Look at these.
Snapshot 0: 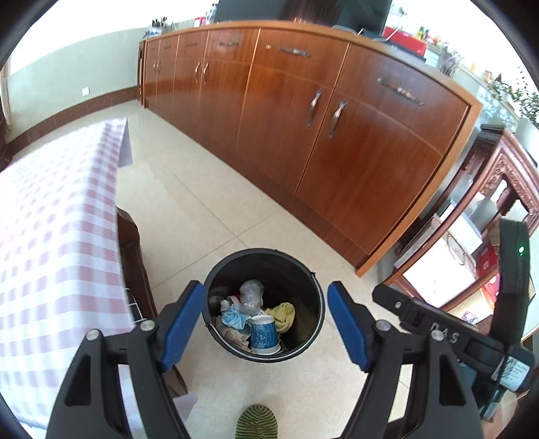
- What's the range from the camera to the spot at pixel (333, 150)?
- 618 mm.
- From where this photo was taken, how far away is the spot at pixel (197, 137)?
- 1161 mm.
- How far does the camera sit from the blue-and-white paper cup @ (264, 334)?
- 417 mm.
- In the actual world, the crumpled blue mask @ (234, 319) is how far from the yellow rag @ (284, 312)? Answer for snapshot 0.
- 130 mm.
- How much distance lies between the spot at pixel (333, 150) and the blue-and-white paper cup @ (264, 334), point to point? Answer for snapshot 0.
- 580 mm.
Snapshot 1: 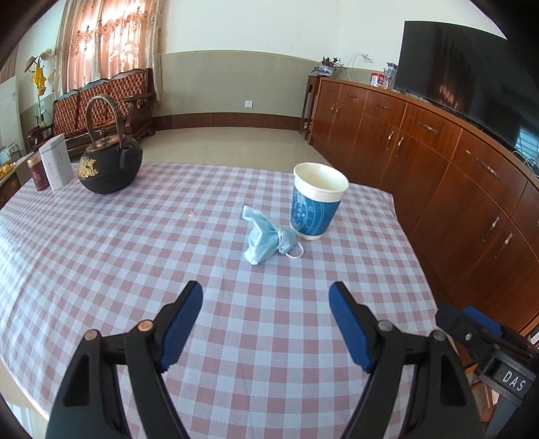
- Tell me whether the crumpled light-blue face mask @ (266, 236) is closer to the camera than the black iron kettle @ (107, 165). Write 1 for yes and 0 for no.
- 1
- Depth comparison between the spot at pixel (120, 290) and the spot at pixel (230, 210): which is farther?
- The spot at pixel (230, 210).
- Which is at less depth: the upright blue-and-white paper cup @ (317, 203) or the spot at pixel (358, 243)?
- The upright blue-and-white paper cup @ (317, 203).
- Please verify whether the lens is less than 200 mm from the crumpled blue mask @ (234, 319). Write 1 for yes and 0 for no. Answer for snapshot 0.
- 0
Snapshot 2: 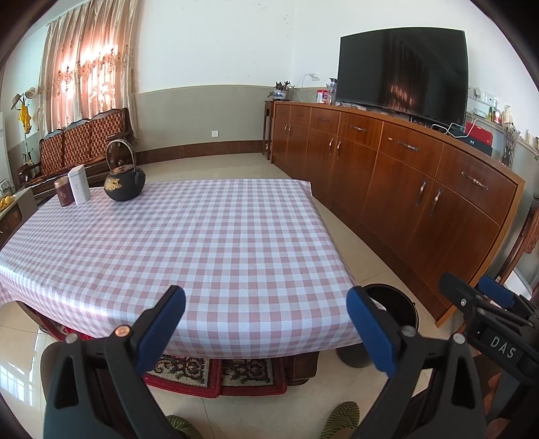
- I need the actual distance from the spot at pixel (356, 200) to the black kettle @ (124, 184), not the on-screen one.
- 1214 mm.
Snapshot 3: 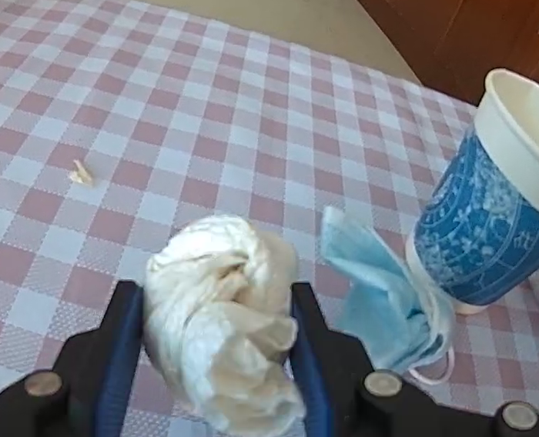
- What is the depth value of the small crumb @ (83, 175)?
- 179 mm.
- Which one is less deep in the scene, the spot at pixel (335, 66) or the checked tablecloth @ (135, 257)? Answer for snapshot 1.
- The checked tablecloth @ (135, 257).
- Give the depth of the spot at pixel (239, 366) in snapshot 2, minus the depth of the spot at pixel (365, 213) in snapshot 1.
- 159 mm.
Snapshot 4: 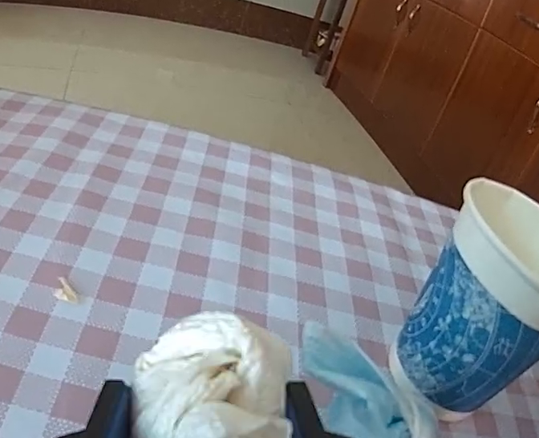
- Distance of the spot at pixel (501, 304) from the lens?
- 154 mm.
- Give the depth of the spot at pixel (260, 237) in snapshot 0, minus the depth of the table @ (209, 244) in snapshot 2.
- 405 mm.
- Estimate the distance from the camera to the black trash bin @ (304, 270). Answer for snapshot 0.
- 439 mm.
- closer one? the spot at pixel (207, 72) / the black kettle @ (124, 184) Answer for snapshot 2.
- The black kettle @ (124, 184).
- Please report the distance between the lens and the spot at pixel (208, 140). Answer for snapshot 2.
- 2537 mm.
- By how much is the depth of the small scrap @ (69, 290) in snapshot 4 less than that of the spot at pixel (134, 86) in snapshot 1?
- 1344 mm.
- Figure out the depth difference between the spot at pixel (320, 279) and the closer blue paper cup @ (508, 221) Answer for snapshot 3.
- 33 mm.
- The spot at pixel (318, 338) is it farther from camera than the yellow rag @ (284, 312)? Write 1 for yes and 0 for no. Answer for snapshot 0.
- 1
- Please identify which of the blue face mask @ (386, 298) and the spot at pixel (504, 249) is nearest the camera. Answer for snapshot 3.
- The blue face mask @ (386, 298).
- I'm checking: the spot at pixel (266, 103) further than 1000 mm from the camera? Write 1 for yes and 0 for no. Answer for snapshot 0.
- 0
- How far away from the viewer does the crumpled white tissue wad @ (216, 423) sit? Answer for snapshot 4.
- 84 mm.
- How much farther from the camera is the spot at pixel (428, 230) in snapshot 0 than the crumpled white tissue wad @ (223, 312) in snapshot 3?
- 453 mm.
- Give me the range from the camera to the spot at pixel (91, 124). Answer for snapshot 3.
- 200 mm.
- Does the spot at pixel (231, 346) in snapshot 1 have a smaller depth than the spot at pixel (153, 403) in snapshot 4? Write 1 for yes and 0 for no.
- 0
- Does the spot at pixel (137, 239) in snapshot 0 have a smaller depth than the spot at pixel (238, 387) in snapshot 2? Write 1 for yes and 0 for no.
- 0
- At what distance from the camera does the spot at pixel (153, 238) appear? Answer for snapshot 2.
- 400 mm.
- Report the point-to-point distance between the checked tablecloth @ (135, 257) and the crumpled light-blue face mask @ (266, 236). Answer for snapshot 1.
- 168 mm.
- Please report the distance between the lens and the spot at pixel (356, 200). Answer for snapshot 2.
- 1185 mm.
